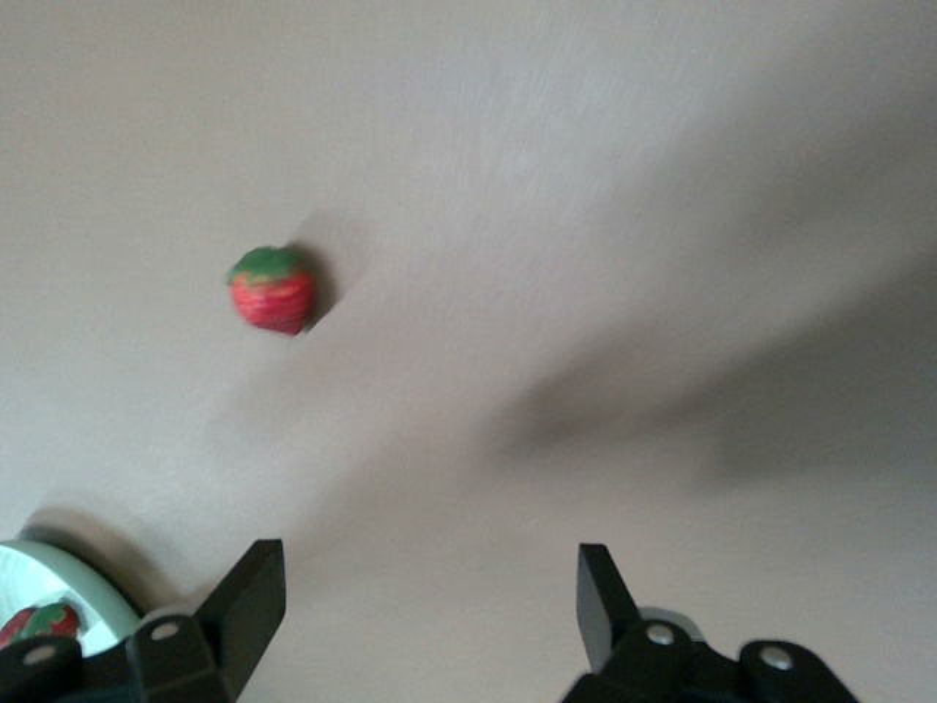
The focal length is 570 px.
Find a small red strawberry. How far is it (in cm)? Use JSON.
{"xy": [271, 284], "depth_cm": 22.8}
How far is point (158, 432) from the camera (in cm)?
31.9
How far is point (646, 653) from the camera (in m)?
0.10
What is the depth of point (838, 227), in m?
0.16
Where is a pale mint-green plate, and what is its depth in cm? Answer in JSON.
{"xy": [40, 574], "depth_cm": 41.6}
